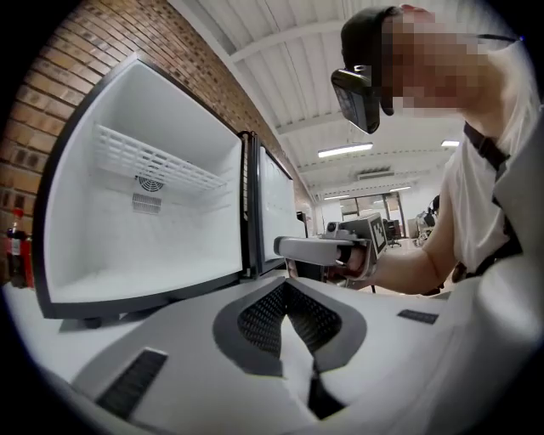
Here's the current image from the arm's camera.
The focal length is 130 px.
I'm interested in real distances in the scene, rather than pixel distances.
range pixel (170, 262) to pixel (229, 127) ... 44.2 centimetres.
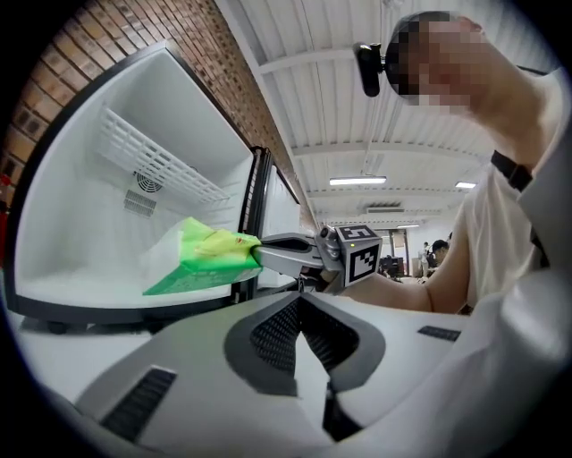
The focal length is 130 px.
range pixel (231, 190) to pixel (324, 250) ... 32.0 centimetres.
